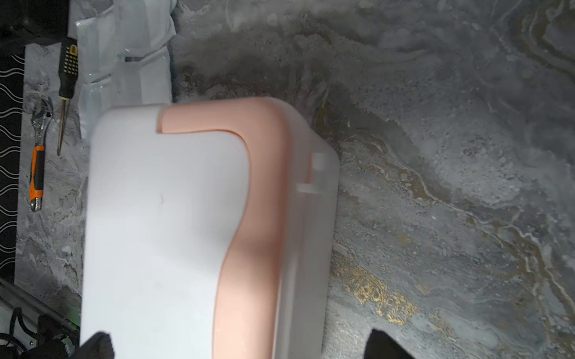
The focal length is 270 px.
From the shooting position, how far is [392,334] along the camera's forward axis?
247mm

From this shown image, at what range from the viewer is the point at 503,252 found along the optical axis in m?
0.228

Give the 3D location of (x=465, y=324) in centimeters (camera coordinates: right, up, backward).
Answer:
(13.6, -10.7, -23.2)

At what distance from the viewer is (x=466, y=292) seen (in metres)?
0.233

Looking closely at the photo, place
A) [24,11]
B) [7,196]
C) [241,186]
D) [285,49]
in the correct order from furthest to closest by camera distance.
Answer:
1. [7,196]
2. [24,11]
3. [285,49]
4. [241,186]

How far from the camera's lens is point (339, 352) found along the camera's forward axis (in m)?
0.259

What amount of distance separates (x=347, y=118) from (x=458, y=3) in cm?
11.2

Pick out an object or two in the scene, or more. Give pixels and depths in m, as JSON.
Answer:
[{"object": "screwdriver", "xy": [65, 85], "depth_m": 0.407}]

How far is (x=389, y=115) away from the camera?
25.8 centimetres

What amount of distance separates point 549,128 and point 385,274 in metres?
0.149

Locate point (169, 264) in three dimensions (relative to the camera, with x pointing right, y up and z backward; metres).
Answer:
(-0.068, -0.046, -0.144)

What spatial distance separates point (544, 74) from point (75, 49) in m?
0.572

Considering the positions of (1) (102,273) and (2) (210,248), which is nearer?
(2) (210,248)

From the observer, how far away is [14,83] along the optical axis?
1.683 ft

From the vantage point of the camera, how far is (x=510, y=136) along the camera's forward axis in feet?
0.760

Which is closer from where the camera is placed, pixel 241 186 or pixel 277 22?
pixel 241 186

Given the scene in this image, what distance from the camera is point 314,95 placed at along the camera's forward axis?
0.281 meters

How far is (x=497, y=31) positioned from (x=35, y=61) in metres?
0.703
